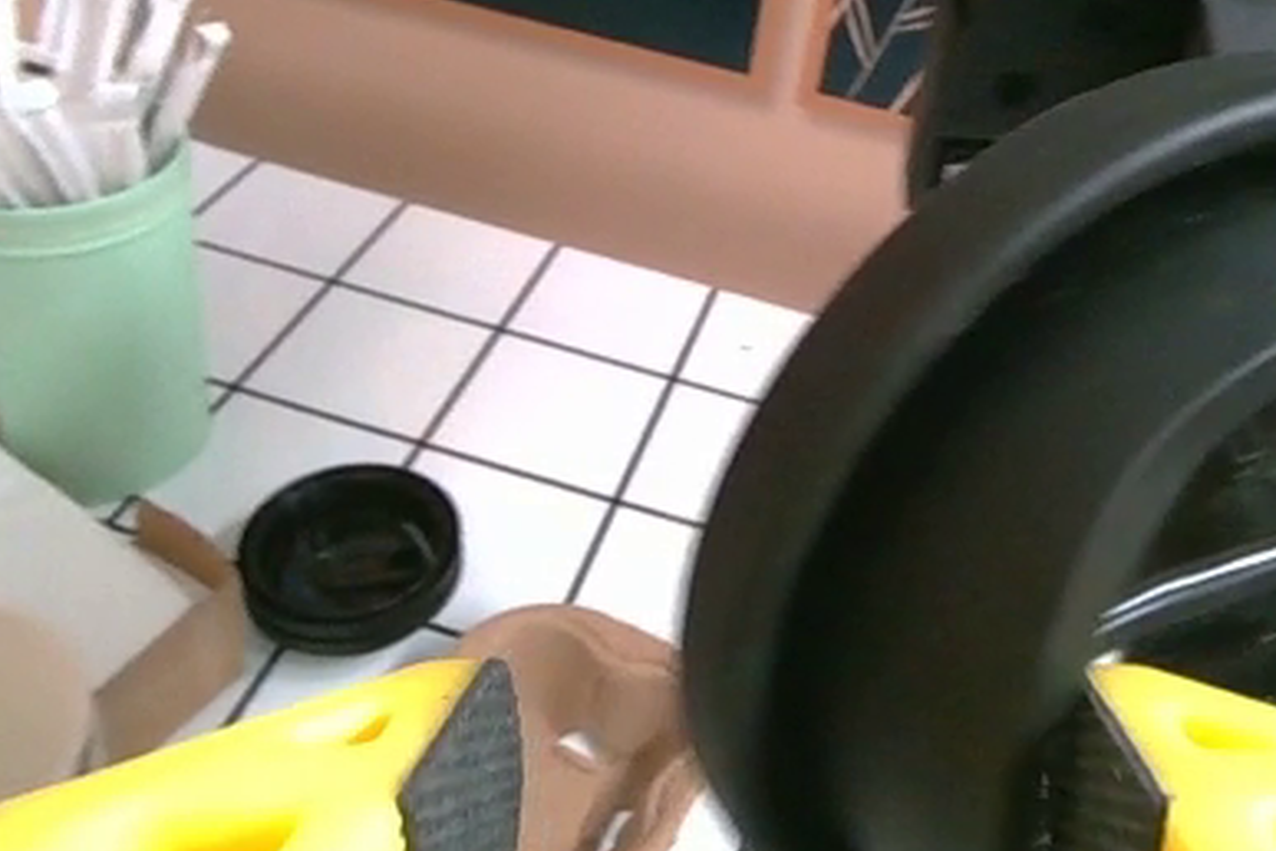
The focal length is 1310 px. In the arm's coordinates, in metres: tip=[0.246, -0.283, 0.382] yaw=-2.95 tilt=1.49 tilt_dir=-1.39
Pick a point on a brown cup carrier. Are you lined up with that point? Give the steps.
Brown cup carrier: at (608, 753)
Where the gripper would land if lowered vertically: (784, 723)
Gap right in the picture ≈ -0.009 m
Gap up in the picture ≈ 0.269 m (measured parallel to the ground, though from here the point appears below the landing spot)
Picture right, in the arm's axes = (cos(yaw), sin(yaw)) = (cos(-2.95), sin(-2.95)) = (-0.982, -0.190)
Picture up, in the arm's axes = (-sin(yaw), cos(yaw)) = (0.190, -0.982)
Move = gap right × picture right + gap up × picture up = -0.009 × (-0.982, -0.190) + 0.269 × (0.190, -0.982) = (0.060, -0.262) m
New position = tip + move = (0.246, -0.283) + (0.060, -0.262) = (0.306, -0.545) m
Distance to move = √(0.060² + (-0.262)²) = 0.269 m
Lined up (within 0.02 m)? 0.269 ≥ 0.02, so no
